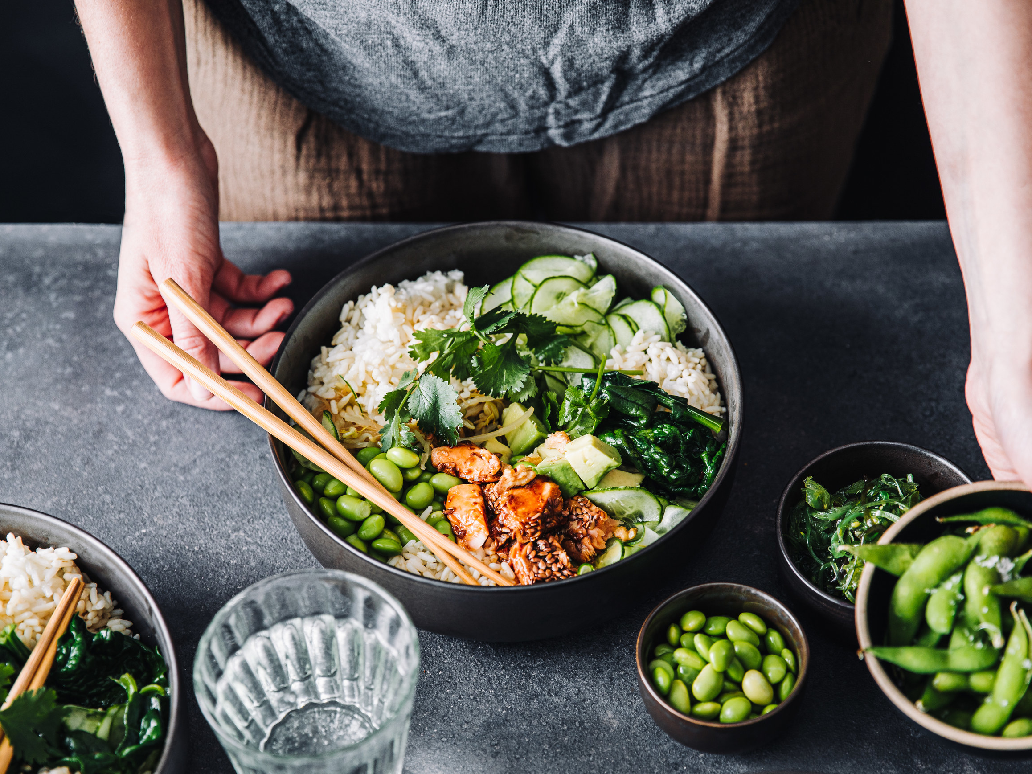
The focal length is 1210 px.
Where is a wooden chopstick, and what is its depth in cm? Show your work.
Position in the image: (316, 456)
Endpoints: (134, 325), (509, 584)
Apparent span = sqrt((509 - 134)**2 + (584 - 325)**2) = 456 px
Real span ~ 21.6 cm
Distance from the camera = focal length * real span / apparent span = 1210 * 21.6 / 456 = 57.3 cm
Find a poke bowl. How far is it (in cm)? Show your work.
Position in the image: (518, 423)
Endpoints: (273, 366), (731, 470)
Apparent span = sqrt((731 - 273)**2 + (470 - 366)**2) = 470 px
Real span ~ 24.0 cm
Distance from the camera = focal length * real span / apparent span = 1210 * 24.0 / 470 = 61.8 cm
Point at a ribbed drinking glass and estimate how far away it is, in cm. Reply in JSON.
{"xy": [312, 700], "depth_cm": 54.3}
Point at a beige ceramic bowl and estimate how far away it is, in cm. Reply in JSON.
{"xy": [928, 530], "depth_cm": 50.7}
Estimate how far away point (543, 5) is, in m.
0.661
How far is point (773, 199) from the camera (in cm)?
84.9
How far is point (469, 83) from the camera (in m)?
0.710
